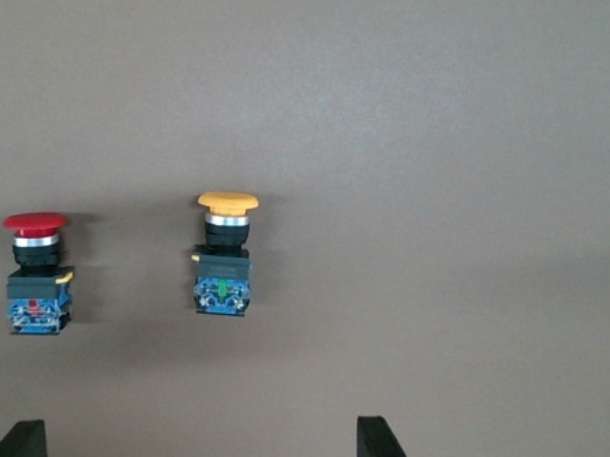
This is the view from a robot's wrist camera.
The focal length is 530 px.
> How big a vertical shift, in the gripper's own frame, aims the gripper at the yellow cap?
Up 6 centimetres
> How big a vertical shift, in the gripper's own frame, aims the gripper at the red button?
Up 5 centimetres
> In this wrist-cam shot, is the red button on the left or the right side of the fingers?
Left
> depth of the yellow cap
34 centimetres
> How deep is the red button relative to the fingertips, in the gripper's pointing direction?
18 centimetres
